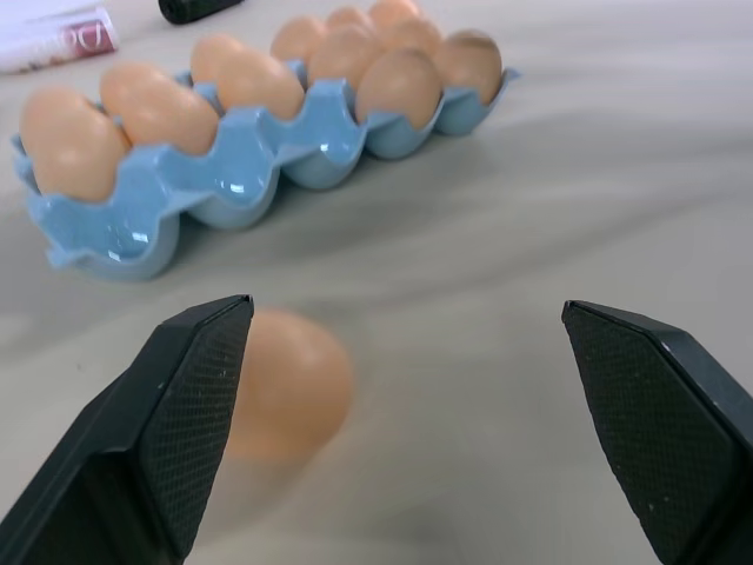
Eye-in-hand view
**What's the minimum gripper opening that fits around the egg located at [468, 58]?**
Just about 3.7 centimeters.

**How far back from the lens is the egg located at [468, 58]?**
Around 24.3 centimeters.

